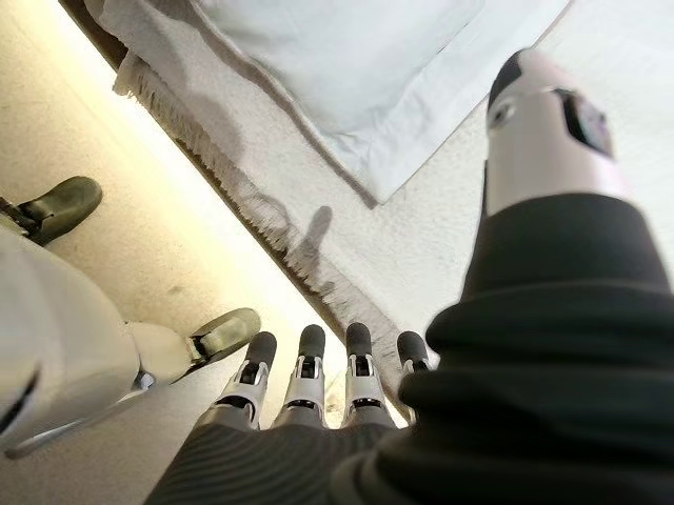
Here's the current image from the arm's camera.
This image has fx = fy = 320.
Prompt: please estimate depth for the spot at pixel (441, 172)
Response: About 0.296 metres from the camera.

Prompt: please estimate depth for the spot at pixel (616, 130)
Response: About 0.244 metres from the camera.

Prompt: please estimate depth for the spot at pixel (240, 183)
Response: About 0.351 metres from the camera.

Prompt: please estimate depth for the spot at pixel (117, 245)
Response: About 0.531 metres from the camera.

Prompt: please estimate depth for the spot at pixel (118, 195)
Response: About 0.543 metres from the camera.

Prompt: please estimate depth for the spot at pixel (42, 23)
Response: About 0.563 metres from the camera.

